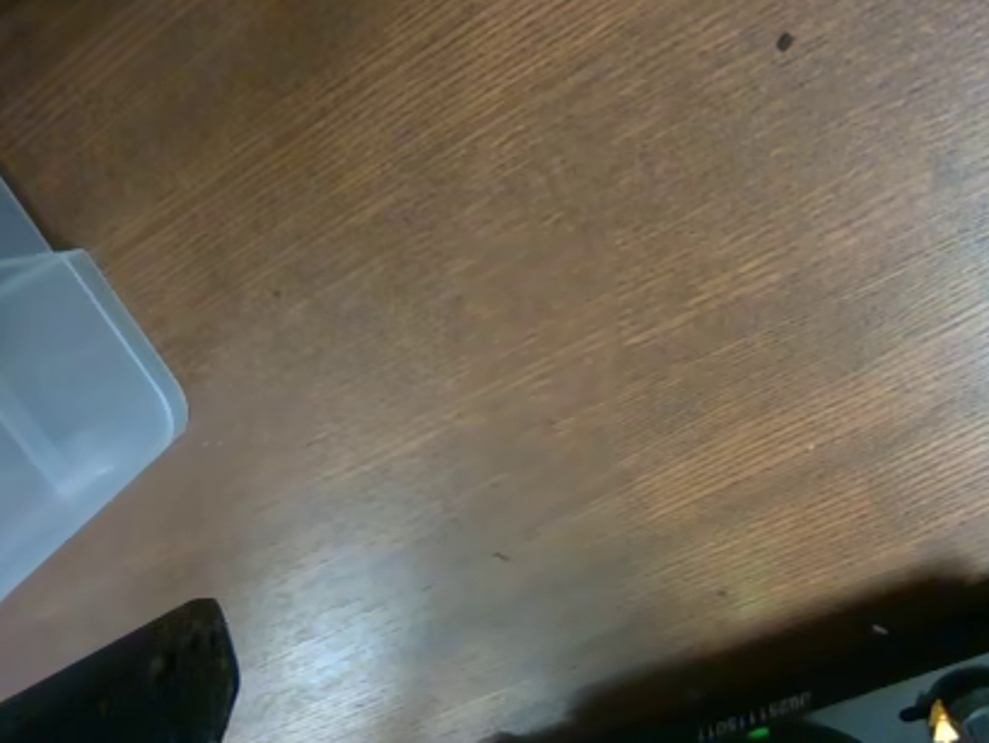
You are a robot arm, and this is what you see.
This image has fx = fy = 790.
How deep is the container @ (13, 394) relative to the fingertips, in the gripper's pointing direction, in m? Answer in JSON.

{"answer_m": 0.185}

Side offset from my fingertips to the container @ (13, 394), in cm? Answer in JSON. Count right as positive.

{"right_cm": -22.4}

